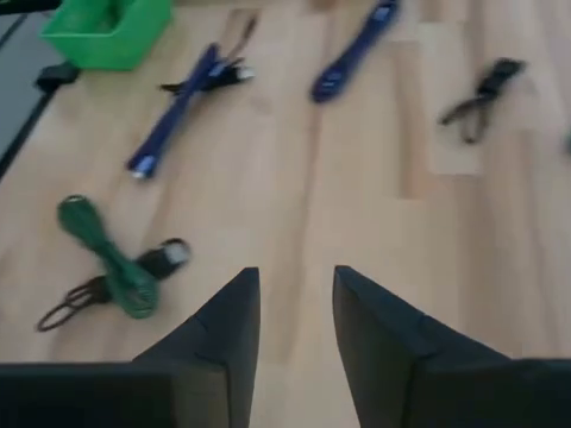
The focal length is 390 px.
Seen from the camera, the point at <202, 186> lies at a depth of 35 cm.
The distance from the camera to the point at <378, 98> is 38 cm.
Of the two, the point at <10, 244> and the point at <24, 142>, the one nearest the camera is the point at <10, 244>.
